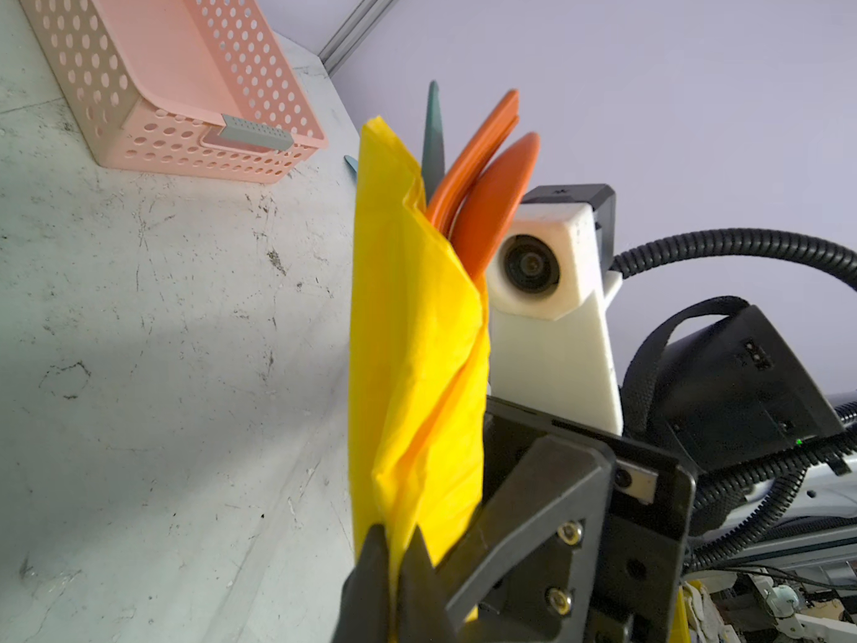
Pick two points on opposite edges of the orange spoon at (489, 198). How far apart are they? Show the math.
True size ≈ 1.2 cm
Endpoints: (471, 189), (515, 212)
Apparent size = √((515 - 471)² + (212 - 189)²) = 50 px
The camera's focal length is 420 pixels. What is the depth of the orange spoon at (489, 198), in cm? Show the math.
Depth = focal length · true size / apparent size = 420 · 1.2 / 50 = 10.1 cm
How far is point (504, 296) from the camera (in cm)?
14.1
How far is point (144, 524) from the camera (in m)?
0.238
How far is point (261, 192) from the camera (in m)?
0.456
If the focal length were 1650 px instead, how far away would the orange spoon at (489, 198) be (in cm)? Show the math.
Depth = focal length · true size / apparent size = 1650 · 1.2 / 50 = 39.6 cm
